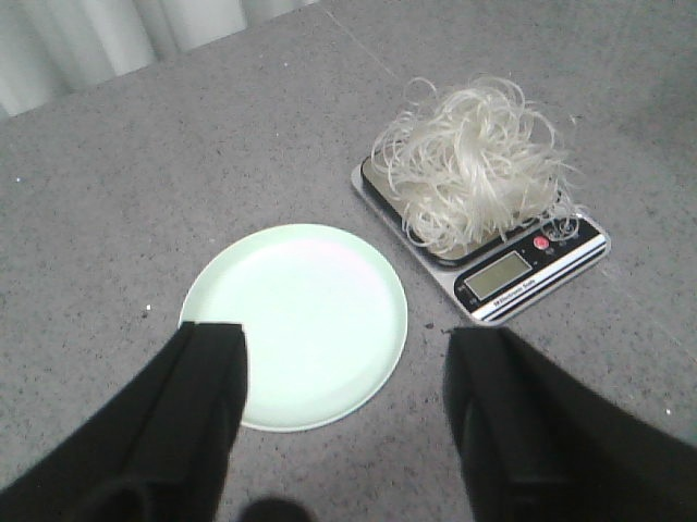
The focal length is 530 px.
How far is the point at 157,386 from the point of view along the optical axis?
0.09 metres

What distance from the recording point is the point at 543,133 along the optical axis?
55.6 centimetres

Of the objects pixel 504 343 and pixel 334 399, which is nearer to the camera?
pixel 504 343

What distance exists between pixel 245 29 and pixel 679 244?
55.0cm

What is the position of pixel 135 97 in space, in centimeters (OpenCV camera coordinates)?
(-25.0, -16.3, 62.8)

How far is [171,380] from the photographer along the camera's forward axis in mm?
91

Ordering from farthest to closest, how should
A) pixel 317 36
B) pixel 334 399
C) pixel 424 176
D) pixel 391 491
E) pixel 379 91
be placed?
pixel 317 36, pixel 379 91, pixel 424 176, pixel 334 399, pixel 391 491

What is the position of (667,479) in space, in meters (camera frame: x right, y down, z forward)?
(0.038, 0.029, 0.064)

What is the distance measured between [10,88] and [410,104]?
446 mm

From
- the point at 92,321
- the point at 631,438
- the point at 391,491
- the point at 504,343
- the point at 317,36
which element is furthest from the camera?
the point at 317,36

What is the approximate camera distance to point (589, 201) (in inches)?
19.75

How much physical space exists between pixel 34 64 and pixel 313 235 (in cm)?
39.8

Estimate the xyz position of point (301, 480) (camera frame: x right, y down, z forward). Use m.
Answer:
(-0.034, 0.169, 0.374)

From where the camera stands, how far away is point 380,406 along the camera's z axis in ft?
1.31

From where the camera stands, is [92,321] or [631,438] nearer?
[631,438]

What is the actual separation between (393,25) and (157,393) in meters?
0.67

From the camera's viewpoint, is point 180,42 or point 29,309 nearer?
point 29,309

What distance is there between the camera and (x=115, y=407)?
0.272 ft

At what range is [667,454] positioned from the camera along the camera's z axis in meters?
0.07

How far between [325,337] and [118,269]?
0.20 meters

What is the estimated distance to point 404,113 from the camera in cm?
58.5

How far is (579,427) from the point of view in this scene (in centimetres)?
7.5

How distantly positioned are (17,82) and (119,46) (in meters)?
0.12
